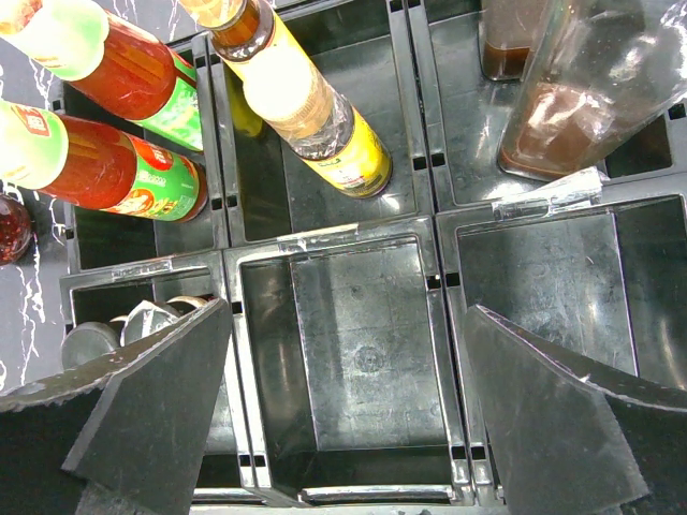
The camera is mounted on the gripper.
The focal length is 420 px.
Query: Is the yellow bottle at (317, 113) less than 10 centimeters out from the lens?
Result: no
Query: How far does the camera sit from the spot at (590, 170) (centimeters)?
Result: The spot at (590, 170) sits about 20.2 centimeters away.
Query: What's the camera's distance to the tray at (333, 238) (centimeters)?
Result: The tray at (333, 238) sits about 22.7 centimeters away.
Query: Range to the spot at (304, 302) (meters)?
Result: 0.313 meters.
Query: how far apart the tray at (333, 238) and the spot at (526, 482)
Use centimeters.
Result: I get 15.3 centimeters.
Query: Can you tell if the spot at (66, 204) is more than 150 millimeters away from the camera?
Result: yes
